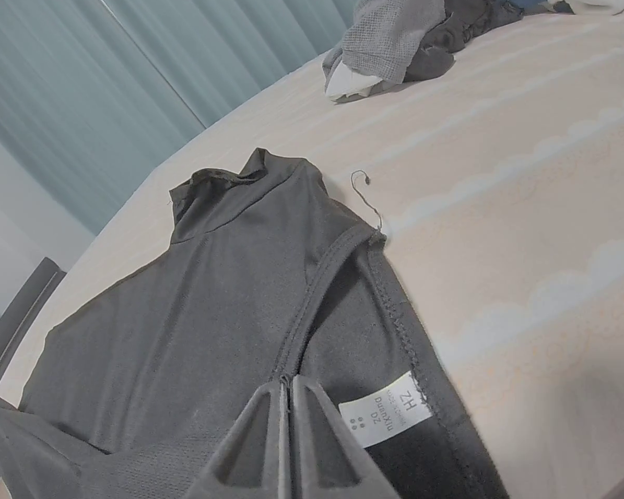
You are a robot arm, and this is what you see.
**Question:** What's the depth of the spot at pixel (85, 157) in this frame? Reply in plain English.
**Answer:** The spot at pixel (85, 157) has a depth from the camera of 164.0 centimetres.

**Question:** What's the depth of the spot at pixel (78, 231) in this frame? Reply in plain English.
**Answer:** The spot at pixel (78, 231) has a depth from the camera of 201.6 centimetres.

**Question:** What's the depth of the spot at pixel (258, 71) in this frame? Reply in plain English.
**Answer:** The spot at pixel (258, 71) has a depth from the camera of 131.7 centimetres.

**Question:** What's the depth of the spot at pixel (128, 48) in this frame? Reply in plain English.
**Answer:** The spot at pixel (128, 48) has a depth from the camera of 115.6 centimetres.

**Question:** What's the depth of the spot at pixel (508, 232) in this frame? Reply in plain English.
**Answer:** The spot at pixel (508, 232) has a depth from the camera of 11.0 centimetres.

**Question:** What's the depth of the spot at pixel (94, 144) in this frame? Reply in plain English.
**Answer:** The spot at pixel (94, 144) has a depth from the camera of 157.3 centimetres.

